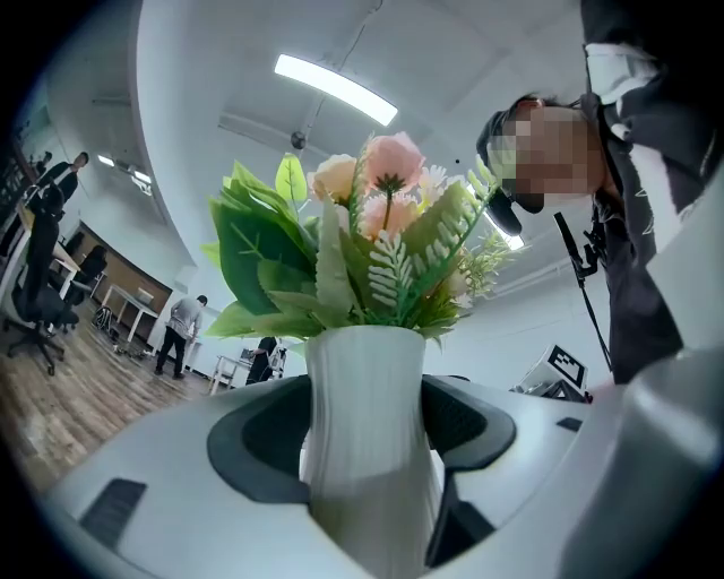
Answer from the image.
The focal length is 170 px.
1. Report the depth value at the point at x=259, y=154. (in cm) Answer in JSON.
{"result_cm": 180.1}
